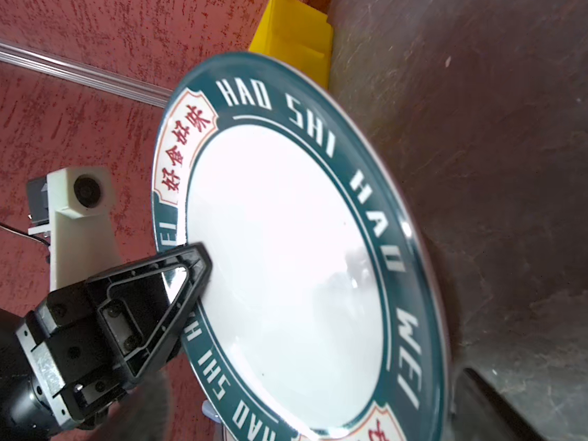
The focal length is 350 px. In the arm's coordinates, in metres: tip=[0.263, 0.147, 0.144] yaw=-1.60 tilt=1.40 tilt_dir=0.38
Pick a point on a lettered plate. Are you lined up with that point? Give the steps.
Lettered plate: pixel (317, 345)
Where the gripper would land if lowered straight down: (410, 401)
Offset right in the image ≈ -0.043 m
Offset up in the image ≈ 0.026 m
Image right, in the arm's axes = (cos(yaw), sin(yaw)) = (cos(-1.60), sin(-1.60)) = (-0.029, -1.000)
Image up, in the arm's axes = (-sin(yaw), cos(yaw)) = (1.000, -0.029)
Move = offset right * image right + offset up * image up = -0.043 * (-0.029, -1.000) + 0.026 * (1.000, -0.029) = (0.027, 0.042) m
Target = tip + move = (0.263, 0.147) + (0.027, 0.042) = (0.290, 0.189) m
Length of the move = sqrt(0.027^2 + 0.042^2) = 0.050 m
Lined up (within 0.02 m)? 0.050 >= 0.02, so no
